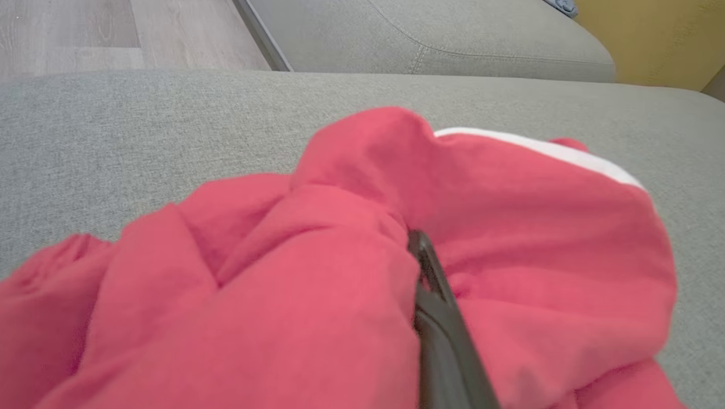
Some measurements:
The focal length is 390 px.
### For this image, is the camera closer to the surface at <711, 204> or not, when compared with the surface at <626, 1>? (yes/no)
yes

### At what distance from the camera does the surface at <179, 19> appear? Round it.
about 43 in

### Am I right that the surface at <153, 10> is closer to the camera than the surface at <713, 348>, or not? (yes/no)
no

